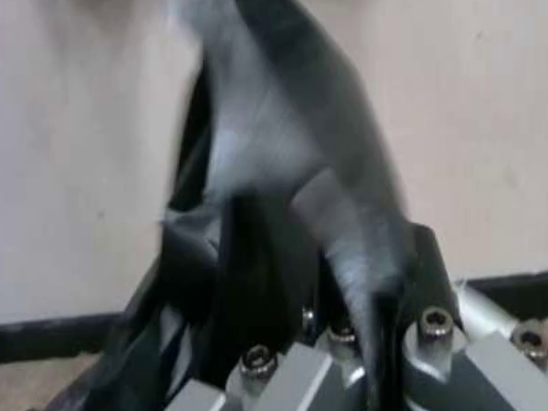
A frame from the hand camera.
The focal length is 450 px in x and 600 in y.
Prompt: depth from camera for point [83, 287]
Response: Depth: 25.5 inches.

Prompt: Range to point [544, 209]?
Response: It's about 18.6 inches away.

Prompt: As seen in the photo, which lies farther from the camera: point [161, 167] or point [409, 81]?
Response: Point [161, 167] is deeper.

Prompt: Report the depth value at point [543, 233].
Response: Its depth is about 19.2 inches.

